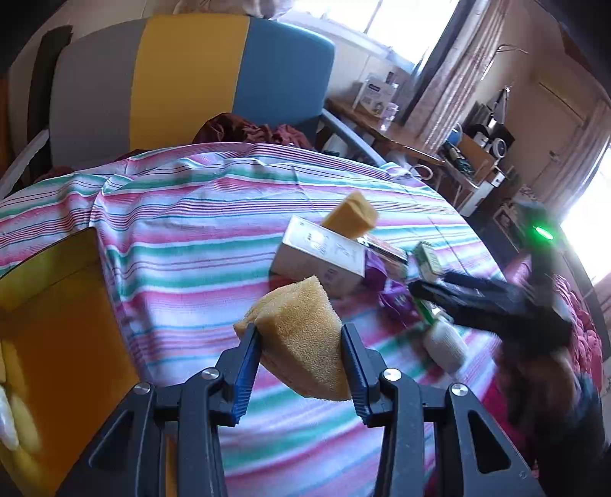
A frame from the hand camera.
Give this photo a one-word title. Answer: Gripping
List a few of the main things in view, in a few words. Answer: Black grippers, sponge, white box, striped bedding, curtains
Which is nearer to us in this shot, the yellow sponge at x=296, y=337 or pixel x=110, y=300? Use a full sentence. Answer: Looking at the yellow sponge at x=296, y=337 and pixel x=110, y=300, what sits nearer the lens is the yellow sponge at x=296, y=337.
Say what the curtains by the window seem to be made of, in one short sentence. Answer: The curtains seem to be made of fabric.
